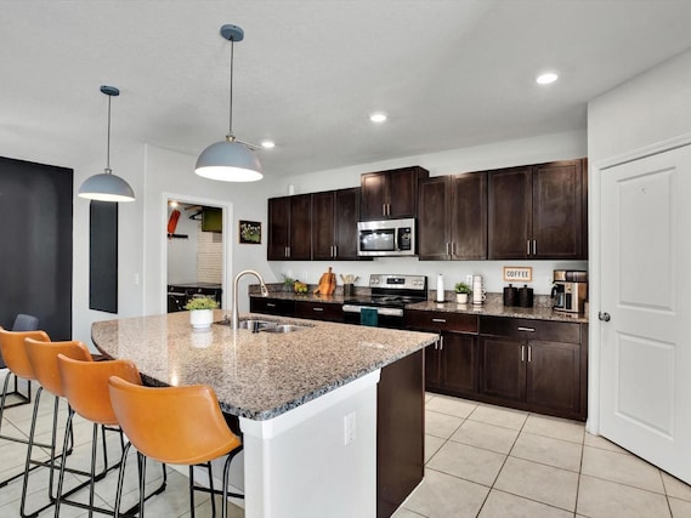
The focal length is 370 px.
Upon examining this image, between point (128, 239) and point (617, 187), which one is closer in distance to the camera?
point (617, 187)

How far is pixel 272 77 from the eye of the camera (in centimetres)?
255

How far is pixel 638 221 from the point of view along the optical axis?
243cm

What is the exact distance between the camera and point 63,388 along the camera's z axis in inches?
70.7

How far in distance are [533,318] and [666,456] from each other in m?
1.18

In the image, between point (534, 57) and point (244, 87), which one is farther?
point (244, 87)

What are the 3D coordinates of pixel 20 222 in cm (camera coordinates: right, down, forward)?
(-402, -45, 483)

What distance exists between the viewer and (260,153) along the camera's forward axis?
4408 mm

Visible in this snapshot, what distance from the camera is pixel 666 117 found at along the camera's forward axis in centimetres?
222

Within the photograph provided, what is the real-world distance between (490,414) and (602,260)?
1578 millimetres

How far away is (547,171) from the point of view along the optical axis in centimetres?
329

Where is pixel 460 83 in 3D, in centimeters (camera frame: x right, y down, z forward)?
(81, -123, 258)

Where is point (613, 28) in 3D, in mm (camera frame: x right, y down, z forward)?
(1436, -1234, 1939)

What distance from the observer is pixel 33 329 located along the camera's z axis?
10.8ft

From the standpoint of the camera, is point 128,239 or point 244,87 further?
point 128,239

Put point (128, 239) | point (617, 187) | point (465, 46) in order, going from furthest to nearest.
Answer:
point (128, 239)
point (617, 187)
point (465, 46)

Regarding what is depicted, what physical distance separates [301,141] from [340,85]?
1.34m

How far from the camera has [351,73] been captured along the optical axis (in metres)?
2.47

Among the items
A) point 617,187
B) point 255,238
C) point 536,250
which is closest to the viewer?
point 617,187

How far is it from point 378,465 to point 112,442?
2123 millimetres

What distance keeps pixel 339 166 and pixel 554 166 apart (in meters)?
2.67

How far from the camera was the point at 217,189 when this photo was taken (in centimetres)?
476

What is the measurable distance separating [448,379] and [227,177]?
2675mm
